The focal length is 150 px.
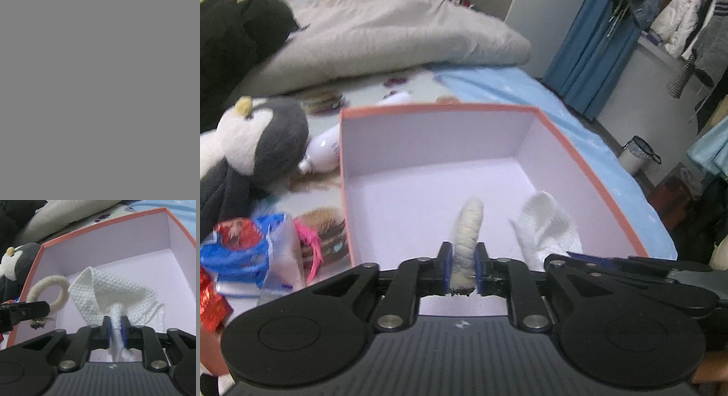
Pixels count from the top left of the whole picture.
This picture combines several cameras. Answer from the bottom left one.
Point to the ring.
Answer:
[50,278]

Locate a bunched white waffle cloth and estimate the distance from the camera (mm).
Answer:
(111, 291), 150 mm

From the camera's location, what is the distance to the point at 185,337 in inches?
3.07

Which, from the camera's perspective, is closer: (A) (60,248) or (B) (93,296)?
(B) (93,296)

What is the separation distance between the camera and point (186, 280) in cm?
28.3

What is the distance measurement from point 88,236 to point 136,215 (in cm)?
11.9

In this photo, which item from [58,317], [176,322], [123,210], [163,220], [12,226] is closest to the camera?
[176,322]

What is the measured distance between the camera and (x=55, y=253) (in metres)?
0.369

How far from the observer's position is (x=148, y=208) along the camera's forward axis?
0.503 m

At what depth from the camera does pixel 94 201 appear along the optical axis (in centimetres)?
51.2

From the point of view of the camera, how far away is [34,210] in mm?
525

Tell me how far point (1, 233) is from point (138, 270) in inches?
20.39

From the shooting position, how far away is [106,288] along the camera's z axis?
148 millimetres

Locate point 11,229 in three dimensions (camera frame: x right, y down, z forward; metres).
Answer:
(-0.334, -0.247, 0.483)

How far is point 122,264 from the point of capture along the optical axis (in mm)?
379

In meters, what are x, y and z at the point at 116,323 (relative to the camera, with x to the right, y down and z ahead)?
(0.015, 0.022, 0.134)

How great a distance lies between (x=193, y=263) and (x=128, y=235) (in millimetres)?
167

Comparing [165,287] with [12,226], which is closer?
[165,287]

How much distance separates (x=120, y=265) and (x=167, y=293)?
0.144m
